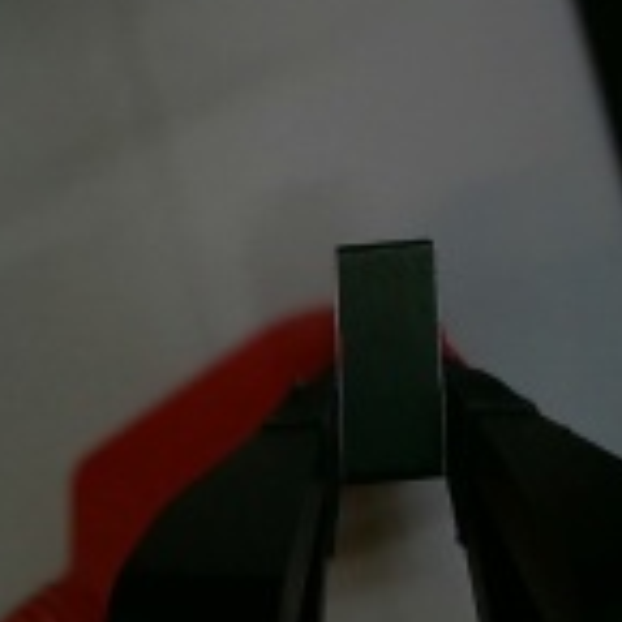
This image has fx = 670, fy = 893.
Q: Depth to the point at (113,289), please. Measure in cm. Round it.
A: 20 centimetres
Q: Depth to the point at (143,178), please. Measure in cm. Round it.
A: 20 centimetres
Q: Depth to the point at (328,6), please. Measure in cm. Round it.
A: 19 centimetres
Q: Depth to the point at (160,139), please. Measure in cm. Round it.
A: 20 centimetres
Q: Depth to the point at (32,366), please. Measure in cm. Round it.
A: 20 centimetres
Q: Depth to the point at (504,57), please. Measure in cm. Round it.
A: 19 centimetres
